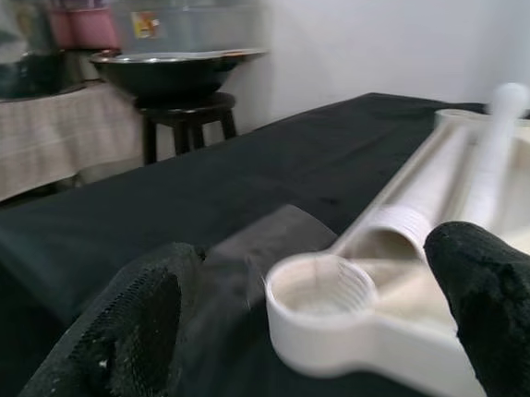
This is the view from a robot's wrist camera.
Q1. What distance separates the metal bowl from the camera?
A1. About 83.0 centimetres

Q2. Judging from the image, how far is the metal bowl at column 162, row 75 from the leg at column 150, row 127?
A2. About 19.6 centimetres

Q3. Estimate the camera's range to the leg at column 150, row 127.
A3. About 98.6 centimetres

